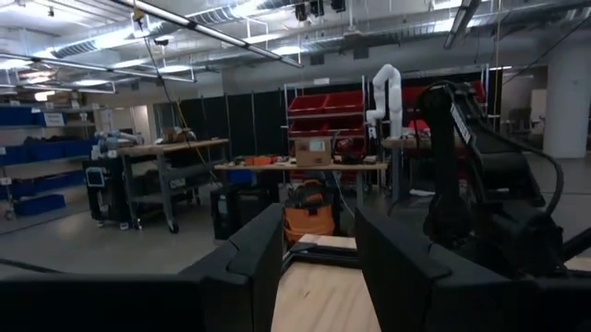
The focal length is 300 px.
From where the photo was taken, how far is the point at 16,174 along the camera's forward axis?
4.395 m

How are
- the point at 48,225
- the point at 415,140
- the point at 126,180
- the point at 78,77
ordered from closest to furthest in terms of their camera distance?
the point at 415,140 → the point at 126,180 → the point at 48,225 → the point at 78,77

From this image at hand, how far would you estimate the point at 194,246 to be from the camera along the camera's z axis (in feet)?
9.972

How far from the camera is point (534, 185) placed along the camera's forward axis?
421 millimetres

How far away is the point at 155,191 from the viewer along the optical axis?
372.6cm

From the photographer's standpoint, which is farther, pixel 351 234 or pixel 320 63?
pixel 320 63

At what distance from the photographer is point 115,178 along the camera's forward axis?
3.614 meters

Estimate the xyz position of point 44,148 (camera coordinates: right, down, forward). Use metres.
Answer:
(-3.913, -0.307, 4.581)

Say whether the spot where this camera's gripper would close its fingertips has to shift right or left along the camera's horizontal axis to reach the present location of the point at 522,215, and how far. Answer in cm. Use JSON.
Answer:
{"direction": "right", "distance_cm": 28.2}

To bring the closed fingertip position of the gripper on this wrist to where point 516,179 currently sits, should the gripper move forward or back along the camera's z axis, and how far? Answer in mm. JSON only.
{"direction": "forward", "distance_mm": 315}

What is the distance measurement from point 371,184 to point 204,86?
12.004 feet

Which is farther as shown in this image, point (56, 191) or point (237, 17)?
point (56, 191)

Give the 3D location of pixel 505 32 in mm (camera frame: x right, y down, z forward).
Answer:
(3262, -2133, 4630)

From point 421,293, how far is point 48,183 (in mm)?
6125

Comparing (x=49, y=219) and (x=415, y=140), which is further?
(x=49, y=219)

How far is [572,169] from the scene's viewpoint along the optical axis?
4.704m

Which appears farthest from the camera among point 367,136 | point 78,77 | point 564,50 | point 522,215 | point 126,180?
point 78,77

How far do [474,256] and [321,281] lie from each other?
0.319m

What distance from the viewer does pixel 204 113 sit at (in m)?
5.228

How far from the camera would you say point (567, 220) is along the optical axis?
2.891 m

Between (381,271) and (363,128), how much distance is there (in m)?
3.680

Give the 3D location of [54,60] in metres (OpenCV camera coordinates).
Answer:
(-4.262, -1.907, 5.199)

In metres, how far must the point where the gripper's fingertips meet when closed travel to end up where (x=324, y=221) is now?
2.680

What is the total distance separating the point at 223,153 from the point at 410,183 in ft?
8.512

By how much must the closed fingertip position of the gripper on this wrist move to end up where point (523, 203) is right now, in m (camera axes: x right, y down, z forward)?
(0.296, 0.028, 0.292)

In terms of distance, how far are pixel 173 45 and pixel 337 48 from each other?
292.1 cm

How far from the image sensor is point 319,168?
282.6cm
